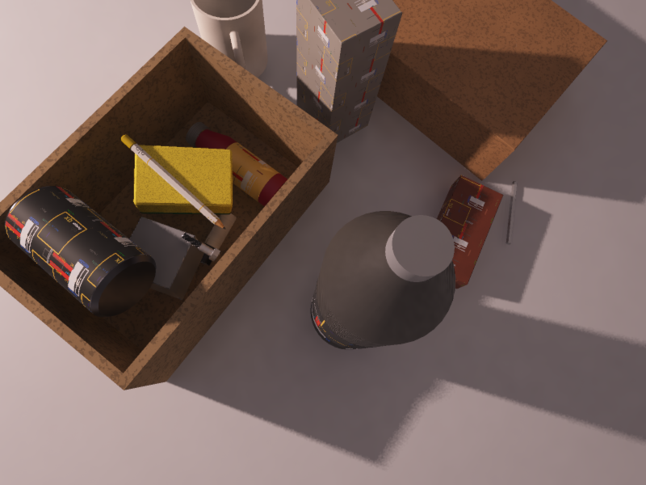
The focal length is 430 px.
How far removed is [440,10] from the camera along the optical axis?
0.51m

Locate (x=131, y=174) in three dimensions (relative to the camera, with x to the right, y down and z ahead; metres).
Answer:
(-0.230, -0.082, 0.517)

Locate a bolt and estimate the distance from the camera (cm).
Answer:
(202, 246), 42.9 cm

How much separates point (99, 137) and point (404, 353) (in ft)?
1.31

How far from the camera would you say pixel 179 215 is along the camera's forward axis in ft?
1.70

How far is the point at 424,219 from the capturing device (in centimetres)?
20.7

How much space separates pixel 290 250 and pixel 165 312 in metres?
0.16

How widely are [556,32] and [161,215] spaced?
52.2cm

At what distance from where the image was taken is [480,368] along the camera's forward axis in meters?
0.50

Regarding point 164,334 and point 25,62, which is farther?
point 25,62

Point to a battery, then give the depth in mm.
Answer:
(218,235), 497 mm

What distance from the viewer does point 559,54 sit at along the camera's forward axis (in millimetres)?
508

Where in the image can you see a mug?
[234, 31]

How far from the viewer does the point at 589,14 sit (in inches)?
25.02

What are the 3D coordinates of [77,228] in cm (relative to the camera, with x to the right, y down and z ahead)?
(-20.7, -1.2, 36.5)

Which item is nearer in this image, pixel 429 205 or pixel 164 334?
pixel 164 334

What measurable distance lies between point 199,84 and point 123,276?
0.27 meters

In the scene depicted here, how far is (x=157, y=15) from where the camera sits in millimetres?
591

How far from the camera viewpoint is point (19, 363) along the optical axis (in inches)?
18.47

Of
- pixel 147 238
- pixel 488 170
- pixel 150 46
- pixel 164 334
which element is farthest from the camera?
pixel 150 46
